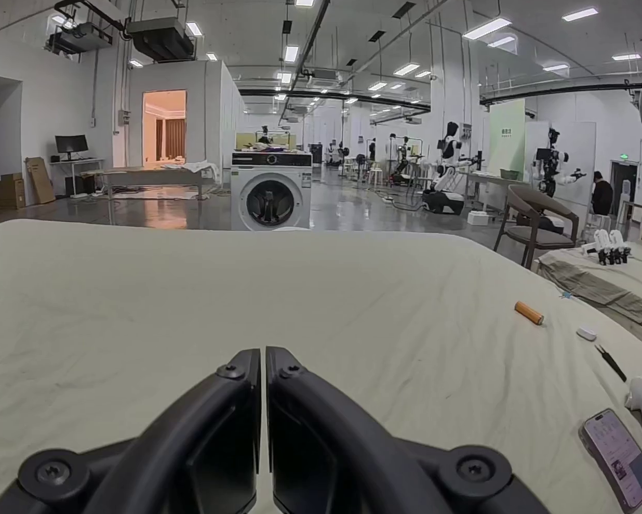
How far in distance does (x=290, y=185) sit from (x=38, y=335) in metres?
1.914

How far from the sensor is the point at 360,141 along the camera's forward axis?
7.868m

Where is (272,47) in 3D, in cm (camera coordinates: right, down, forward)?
(-123.4, -628.4, 730.1)

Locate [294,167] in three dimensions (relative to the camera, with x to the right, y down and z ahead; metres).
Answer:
(-0.184, -0.643, 2.054)

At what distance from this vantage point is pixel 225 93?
6260 millimetres

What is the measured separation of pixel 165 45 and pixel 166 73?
1121mm

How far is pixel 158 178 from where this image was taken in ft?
5.881

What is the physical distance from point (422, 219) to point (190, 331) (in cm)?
443.1

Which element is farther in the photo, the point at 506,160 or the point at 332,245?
the point at 506,160

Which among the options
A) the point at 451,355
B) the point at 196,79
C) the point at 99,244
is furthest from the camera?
the point at 196,79

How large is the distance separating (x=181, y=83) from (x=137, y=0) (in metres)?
2.515

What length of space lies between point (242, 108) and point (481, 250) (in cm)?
785.3

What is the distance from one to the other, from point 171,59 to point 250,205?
19.865 feet

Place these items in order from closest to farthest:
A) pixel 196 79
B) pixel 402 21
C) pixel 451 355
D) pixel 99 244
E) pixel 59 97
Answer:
pixel 451 355, pixel 99 244, pixel 59 97, pixel 196 79, pixel 402 21

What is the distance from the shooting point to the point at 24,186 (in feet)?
10.641

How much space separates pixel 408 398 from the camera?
345mm

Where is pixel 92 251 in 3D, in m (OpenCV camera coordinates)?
(-0.647, 0.002, 0.672)

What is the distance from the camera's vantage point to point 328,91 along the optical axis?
756.5 cm

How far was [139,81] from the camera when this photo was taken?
526.7 cm

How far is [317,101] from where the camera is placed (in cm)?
749.0

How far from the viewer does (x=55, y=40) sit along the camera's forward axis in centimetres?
305.1

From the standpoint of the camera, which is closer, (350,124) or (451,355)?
(451,355)

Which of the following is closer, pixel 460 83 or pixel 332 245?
pixel 332 245
